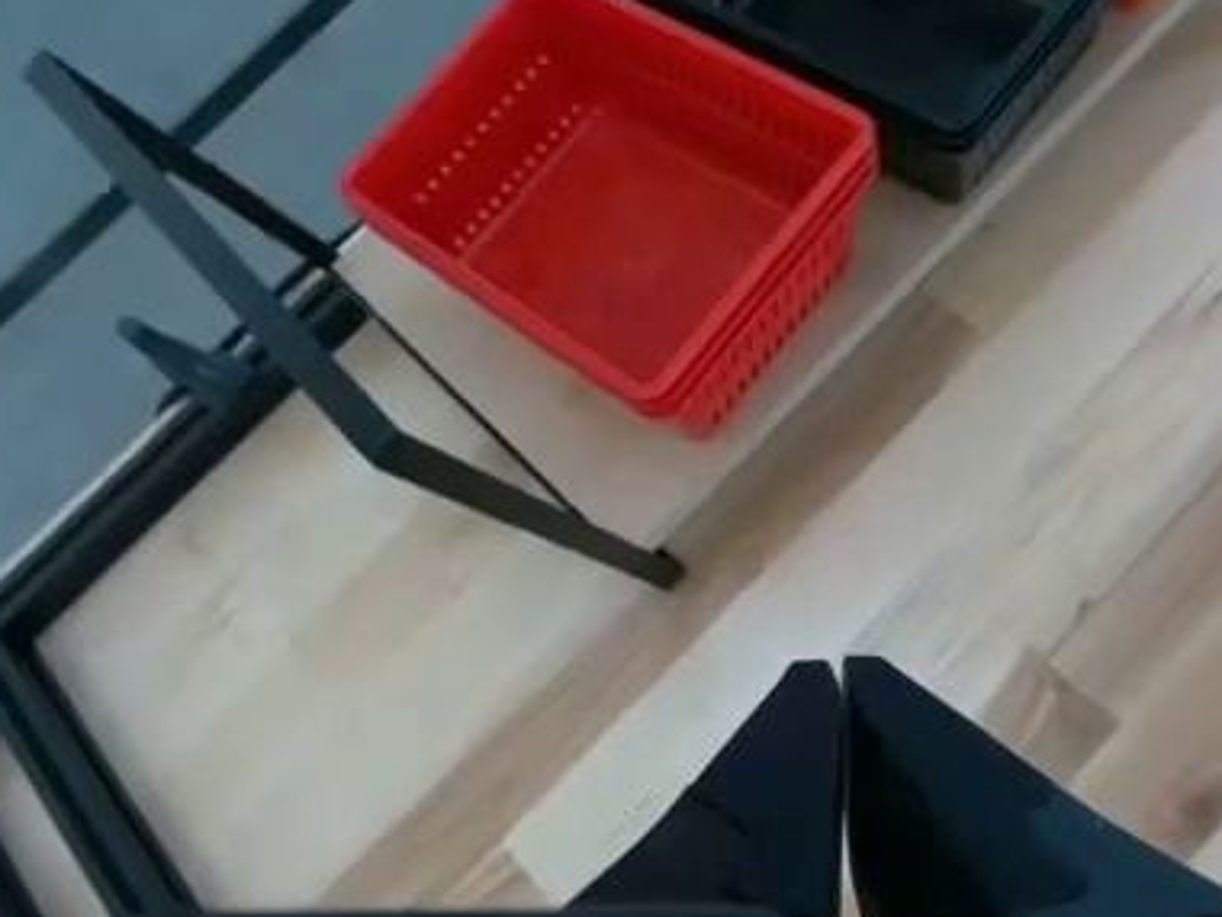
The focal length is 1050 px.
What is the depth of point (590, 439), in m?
0.39
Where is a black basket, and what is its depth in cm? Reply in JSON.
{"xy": [937, 27], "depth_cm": 39.8}
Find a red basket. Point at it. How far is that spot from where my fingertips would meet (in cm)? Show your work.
Where the fingertips would meet: at (833, 707), depth ~ 11.0 cm
Red basket: at (615, 175), depth ~ 41.3 cm
Forward = object depth - fingertip depth = 41.3 - 11.0 = 30.3 cm
Right of the fingertips ~ -5.8 cm
Down from the fingertips ~ -15.8 cm
Distance = sqrt(forward**2 + right**2 + down**2) = sqrt(30.3**2 + (-5.8)**2 + (-15.8)**2) = 34.7 cm
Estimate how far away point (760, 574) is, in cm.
40.3
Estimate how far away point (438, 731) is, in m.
0.41
